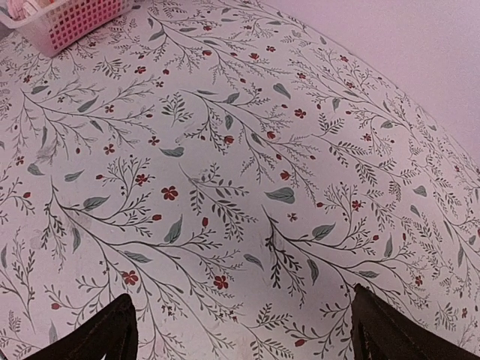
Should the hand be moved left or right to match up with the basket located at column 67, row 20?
The side of the gripper that the basket located at column 67, row 20 is on is the left.

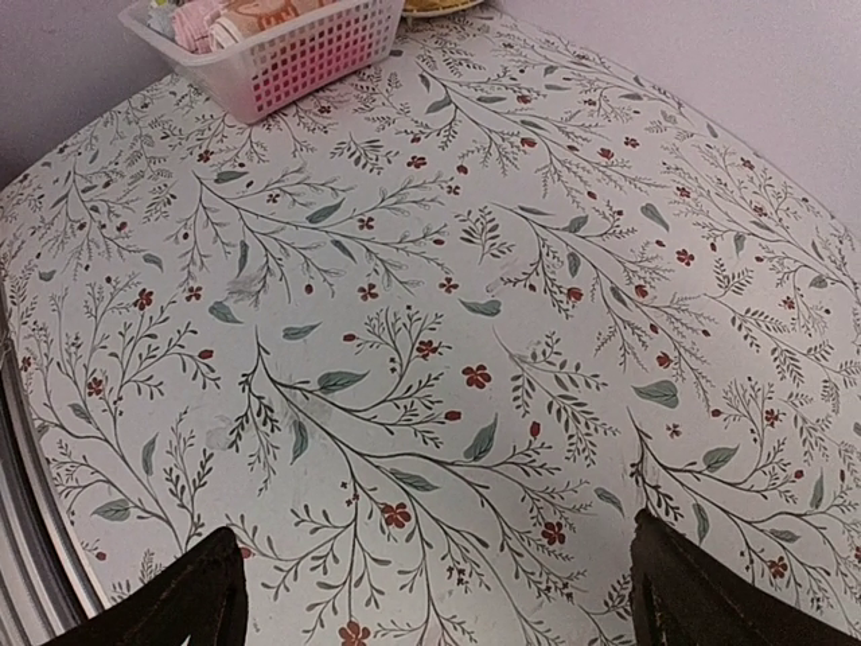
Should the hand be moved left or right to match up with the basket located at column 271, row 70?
The side of the gripper that the basket located at column 271, row 70 is on is the left.

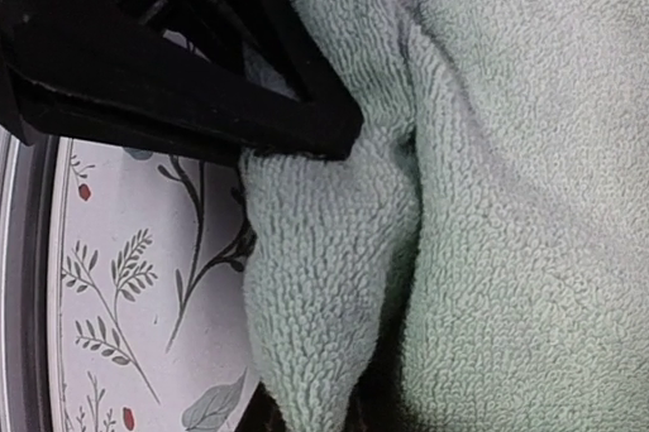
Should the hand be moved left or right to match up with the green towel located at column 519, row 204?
The side of the gripper that the green towel located at column 519, row 204 is on is the right.

